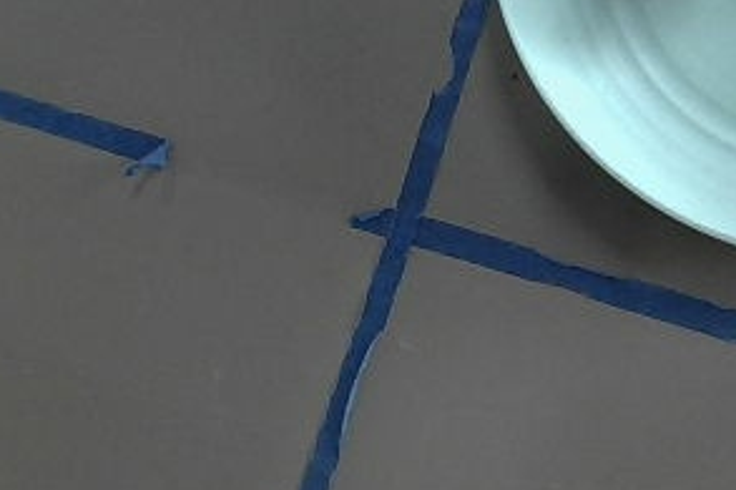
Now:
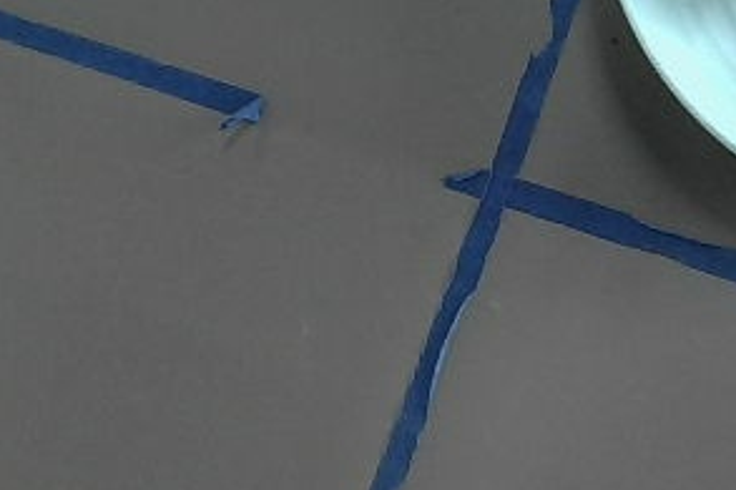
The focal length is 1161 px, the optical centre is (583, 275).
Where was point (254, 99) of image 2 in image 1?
[160, 143]
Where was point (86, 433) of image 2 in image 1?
[2, 484]
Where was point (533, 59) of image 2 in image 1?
[435, 96]
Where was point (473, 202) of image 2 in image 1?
[379, 241]
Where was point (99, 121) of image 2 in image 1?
[7, 171]
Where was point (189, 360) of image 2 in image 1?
[102, 408]
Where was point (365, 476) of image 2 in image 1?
out of view
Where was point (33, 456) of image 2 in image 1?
out of view
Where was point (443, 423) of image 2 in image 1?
[355, 463]
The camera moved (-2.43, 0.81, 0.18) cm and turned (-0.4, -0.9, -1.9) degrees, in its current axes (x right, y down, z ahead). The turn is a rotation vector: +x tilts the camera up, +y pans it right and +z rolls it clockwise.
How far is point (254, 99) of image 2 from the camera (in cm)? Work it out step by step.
Same point in image 1: (160, 143)
Lens distortion: small
Without the rotation = (160, 143) rotated by (0.4, 0.9, 1.9) degrees = (185, 122)
Disparity in x = 185 − 254 = -69 px
Pixels from centre = 185 − 583 = -398 px
Depth = (focal length × move right − pixels from centre × move ahead) / disparity = (1161 × (-2.43) − (-398) × 0.18) / (-69) = (-2821.23 − (-71.64)) / (-69) = -2749.59 / (-69) = 39.8 cm
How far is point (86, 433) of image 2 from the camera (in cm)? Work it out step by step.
Same point in image 1: (2, 484)
Lens distortion: small
Without the rotation = (2, 484) rotated by (0.4, 0.9, 1.9) degrees = (19, 455)
Disparity in x = 19 − 86 = -67 px
Pixels from centre = 19 − 583 = -564 px
Depth = (focal length × move right − pixels from centre × move ahead) / disparity = (1161 × (-2.43) − (-564) × 0.18) / (-67) = (-2821.23 − (-101.52)) / (-67) = -2719.71 / (-67) = 40.6 cm
